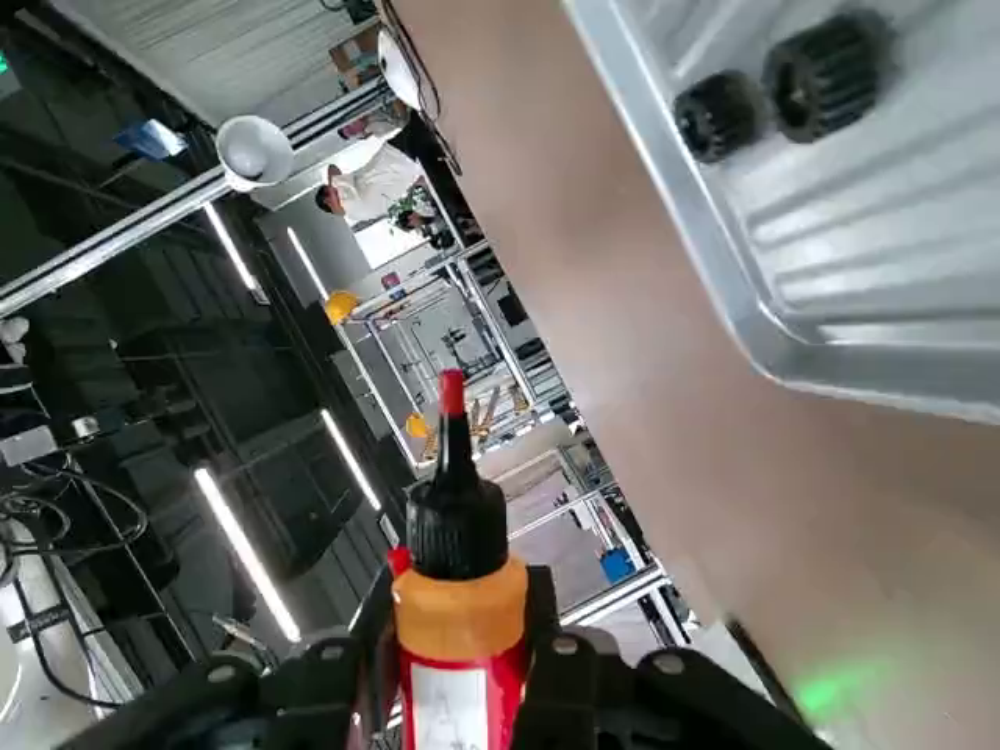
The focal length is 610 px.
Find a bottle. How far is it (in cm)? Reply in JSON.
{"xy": [460, 586], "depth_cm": 12.5}
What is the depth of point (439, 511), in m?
0.13
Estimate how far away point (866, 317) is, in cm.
16.0
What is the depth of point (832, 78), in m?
0.12
